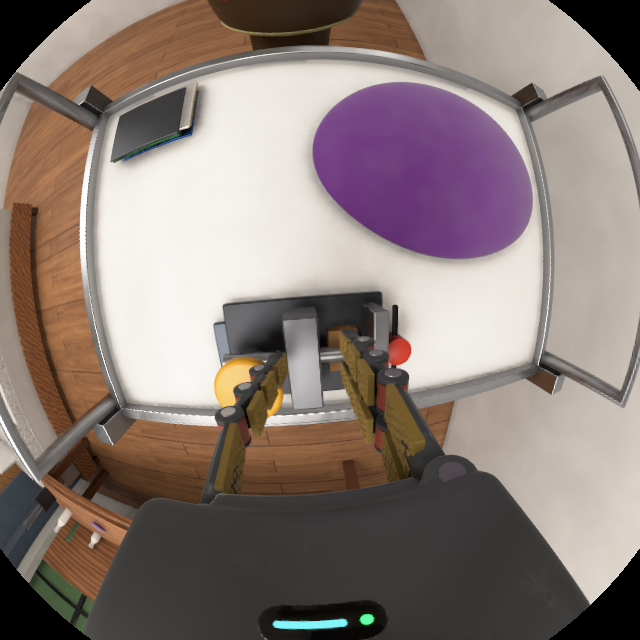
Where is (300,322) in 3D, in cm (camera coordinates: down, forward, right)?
(0.2, 19.4, -1.6)

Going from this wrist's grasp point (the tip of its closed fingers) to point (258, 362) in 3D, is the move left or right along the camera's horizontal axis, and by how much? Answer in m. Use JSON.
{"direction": "left", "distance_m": 0.041}

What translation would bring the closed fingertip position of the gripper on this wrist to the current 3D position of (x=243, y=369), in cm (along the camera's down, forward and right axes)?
(0.2, 1.0, -5.2)

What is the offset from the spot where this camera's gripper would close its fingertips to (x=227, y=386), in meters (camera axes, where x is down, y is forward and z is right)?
(0.018, 0.013, -0.068)

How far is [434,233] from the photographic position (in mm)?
223

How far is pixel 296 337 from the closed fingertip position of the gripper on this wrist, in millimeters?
41

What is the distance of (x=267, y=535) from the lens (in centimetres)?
3.1

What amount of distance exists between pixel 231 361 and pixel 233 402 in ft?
0.121

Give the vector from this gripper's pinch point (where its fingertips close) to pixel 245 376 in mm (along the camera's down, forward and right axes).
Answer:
(8, 12, -52)

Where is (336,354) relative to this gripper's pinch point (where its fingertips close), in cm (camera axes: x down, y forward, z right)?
(-0.4, 5.7, 2.3)

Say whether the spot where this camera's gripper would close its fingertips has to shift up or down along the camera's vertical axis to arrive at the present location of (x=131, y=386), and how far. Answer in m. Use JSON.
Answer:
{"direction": "down", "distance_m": 0.061}

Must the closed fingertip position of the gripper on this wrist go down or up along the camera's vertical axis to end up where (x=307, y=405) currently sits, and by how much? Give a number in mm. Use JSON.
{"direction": "down", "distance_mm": 44}

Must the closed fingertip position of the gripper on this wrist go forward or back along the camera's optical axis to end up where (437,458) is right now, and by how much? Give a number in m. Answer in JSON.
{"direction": "back", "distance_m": 0.115}

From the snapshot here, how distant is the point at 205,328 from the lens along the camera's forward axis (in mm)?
250

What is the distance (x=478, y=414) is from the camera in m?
1.051

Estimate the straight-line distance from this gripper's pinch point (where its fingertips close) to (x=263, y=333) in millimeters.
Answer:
97

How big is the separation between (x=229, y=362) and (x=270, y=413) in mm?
55

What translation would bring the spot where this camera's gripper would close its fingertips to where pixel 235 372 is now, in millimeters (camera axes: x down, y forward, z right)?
(5, 11, -59)

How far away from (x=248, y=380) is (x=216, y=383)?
0.029 metres

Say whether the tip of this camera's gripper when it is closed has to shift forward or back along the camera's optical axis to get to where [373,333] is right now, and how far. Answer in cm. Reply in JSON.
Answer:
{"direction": "forward", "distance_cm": 3.7}
